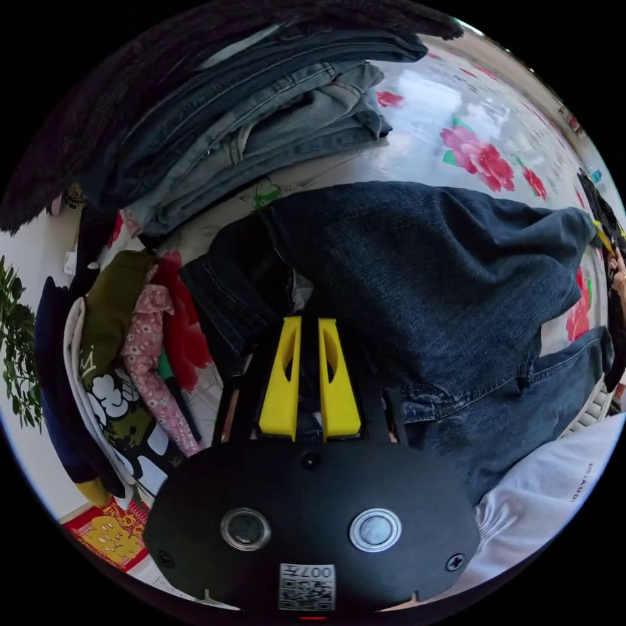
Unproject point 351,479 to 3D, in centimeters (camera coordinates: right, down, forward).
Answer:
(1.0, 4.6, 4.0)

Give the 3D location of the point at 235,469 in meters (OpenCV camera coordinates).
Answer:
(-0.024, 0.045, 0.041)

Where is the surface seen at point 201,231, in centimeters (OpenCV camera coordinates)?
(-15.6, -12.0, 20.7)

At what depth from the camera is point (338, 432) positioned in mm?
60

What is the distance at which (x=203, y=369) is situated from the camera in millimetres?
218

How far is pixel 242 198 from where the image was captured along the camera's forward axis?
200mm

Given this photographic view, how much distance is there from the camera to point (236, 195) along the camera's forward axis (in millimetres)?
201

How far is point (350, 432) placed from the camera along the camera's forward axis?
0.061m

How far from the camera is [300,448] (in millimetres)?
49

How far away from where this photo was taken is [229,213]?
0.662 feet

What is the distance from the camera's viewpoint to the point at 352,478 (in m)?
0.041

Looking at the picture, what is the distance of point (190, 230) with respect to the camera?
20.9cm
